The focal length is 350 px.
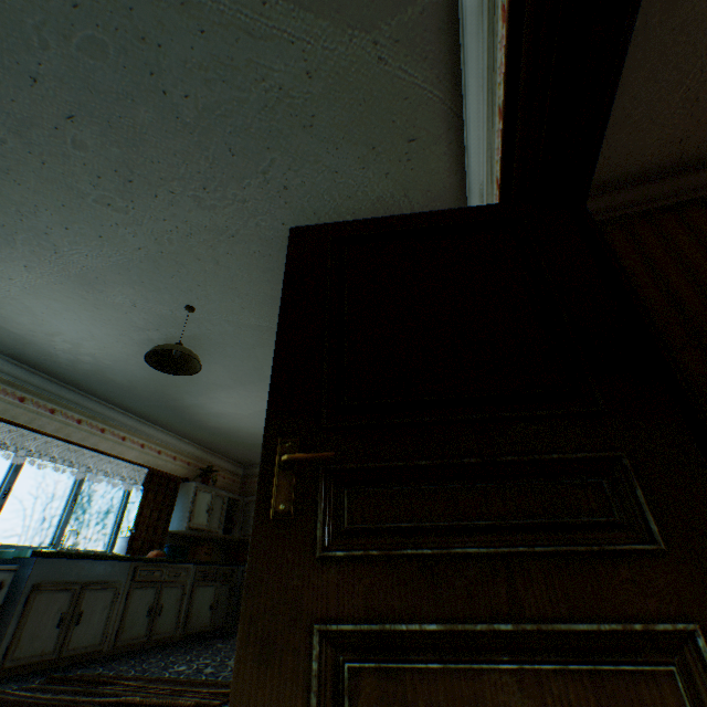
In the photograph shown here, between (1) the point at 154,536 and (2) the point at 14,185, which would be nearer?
(2) the point at 14,185

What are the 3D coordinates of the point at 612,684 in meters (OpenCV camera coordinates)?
(0.55, 0.70, 0.75)

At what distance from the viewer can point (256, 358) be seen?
452cm

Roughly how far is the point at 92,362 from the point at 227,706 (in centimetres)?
399

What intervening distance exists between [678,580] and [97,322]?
4744 millimetres

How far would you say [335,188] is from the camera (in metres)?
2.57

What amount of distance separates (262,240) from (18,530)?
75863mm

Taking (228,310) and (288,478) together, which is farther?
(228,310)

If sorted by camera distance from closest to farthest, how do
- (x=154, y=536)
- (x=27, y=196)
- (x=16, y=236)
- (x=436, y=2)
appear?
(x=436, y=2) → (x=27, y=196) → (x=16, y=236) → (x=154, y=536)

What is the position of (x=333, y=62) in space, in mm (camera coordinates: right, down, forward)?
(-112, -1598, 1940)

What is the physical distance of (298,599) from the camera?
0.91 m

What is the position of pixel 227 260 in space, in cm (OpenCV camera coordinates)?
(-112, -83, 313)

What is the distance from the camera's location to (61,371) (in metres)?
4.75

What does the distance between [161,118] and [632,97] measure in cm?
283

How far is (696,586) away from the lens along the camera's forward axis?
2.70 ft

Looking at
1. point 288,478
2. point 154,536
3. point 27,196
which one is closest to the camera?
point 288,478

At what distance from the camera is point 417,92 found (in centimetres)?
206

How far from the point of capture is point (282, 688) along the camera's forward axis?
0.82 meters

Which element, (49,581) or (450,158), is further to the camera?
(49,581)

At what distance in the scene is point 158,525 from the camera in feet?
20.1

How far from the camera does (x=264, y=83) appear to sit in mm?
2018

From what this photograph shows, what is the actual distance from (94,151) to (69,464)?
472 cm

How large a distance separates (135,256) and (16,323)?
6.56 ft
